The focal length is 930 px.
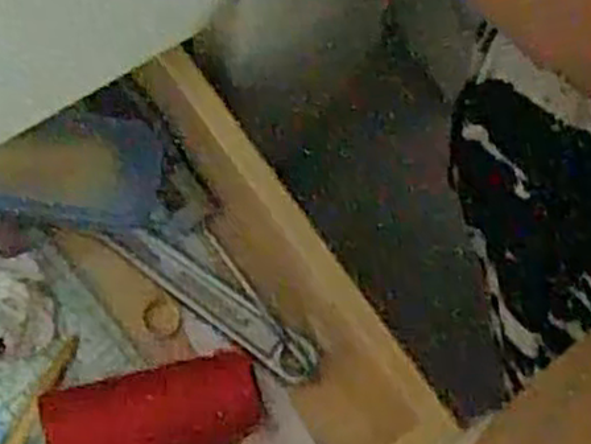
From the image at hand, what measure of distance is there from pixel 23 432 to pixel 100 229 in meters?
0.106

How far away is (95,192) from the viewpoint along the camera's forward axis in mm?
461

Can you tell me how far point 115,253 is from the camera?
470 mm

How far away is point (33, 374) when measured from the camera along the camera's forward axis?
0.455m

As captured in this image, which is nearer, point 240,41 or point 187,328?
point 240,41

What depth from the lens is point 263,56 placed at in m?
0.398

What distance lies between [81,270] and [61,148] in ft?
0.208

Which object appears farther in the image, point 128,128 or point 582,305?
point 128,128

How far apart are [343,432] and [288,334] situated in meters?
0.054

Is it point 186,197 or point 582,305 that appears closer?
point 582,305

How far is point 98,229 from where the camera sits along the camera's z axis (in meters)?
0.467

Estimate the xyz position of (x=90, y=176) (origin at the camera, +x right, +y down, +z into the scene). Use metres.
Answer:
(-0.103, -0.023, 0.458)

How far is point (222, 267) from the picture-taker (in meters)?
0.477

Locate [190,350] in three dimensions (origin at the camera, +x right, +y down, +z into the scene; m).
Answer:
(-0.054, 0.065, 0.474)

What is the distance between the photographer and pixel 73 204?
460 mm

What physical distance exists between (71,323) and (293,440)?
124mm

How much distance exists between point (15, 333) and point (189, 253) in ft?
0.326

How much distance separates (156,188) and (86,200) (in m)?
0.036

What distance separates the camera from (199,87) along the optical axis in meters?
0.406

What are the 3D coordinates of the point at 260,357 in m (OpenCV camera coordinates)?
(-0.018, 0.068, 0.472)

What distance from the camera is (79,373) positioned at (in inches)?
18.15
